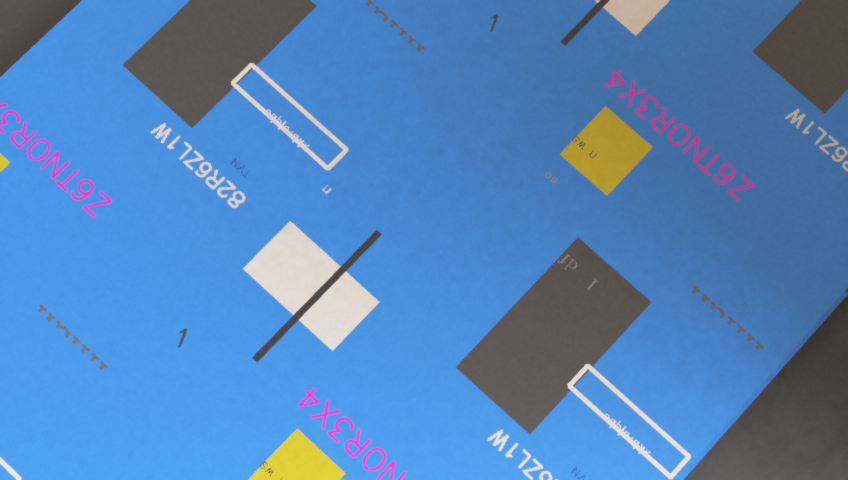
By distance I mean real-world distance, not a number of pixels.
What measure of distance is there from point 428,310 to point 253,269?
0.036 m

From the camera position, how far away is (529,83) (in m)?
0.429

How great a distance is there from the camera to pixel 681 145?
1.401 ft

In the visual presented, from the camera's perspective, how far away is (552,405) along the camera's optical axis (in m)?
0.411

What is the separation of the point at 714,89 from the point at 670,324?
0.051 meters

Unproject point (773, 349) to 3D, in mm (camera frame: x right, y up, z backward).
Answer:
(70, -22, -416)

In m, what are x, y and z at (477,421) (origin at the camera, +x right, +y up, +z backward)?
(0.010, -0.036, -0.409)

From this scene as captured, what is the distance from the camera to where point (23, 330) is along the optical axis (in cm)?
40.9

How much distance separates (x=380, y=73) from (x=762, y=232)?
0.084 metres

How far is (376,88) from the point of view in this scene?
0.427m

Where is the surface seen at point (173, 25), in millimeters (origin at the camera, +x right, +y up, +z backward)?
(-51, 44, -428)

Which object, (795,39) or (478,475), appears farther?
(795,39)

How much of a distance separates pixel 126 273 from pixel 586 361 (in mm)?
93

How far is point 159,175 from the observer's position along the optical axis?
0.419 metres

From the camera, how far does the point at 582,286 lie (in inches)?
16.44

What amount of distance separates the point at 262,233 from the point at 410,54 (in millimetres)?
49

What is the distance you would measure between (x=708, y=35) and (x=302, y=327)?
0.344 feet

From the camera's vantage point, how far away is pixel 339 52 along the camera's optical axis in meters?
0.428

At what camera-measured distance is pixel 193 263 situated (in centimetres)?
41.4
